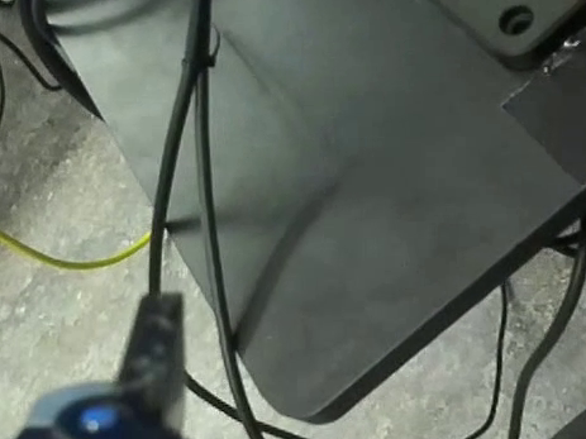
Q1. Please tell me the depth of point (22, 256) as seen from the camera. Measure in inches.
A1. Point (22, 256) sits about 58.7 inches away.

Q2. How far back from the lens is point (293, 173)? Measure in inches.
A2. The depth is 13.9 inches.

Q3. Who is nearer to the camera, point (109, 196) or point (191, 123)?
A3. Point (191, 123), by the look of it.

Q4. Judging from the image, how far is point (293, 173) from point (22, 256)? Measure in inches.
A4. It's about 48.1 inches.

Q5. At what distance from the camera does point (548, 289) appear? Measure in inches.
A5. Point (548, 289) sits about 40.9 inches away.

Q6. How far away does point (389, 262) sit from the point where this was shot? Measure in inches.
A6. That's 12.7 inches.

